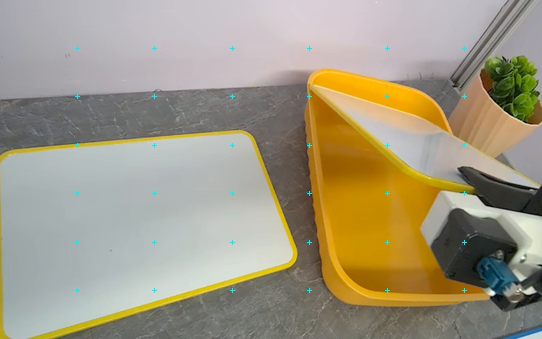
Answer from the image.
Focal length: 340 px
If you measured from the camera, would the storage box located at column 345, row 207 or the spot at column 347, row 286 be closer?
the spot at column 347, row 286
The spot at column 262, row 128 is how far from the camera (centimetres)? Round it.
54 cm
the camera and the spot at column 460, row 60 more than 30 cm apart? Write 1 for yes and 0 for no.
1
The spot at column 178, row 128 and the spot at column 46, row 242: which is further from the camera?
the spot at column 178, row 128
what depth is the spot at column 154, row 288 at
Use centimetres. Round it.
36 cm
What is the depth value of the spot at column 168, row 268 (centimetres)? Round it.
38 cm
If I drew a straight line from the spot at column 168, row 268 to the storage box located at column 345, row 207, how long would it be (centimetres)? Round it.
25 cm
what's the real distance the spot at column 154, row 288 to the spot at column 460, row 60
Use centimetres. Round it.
79 cm
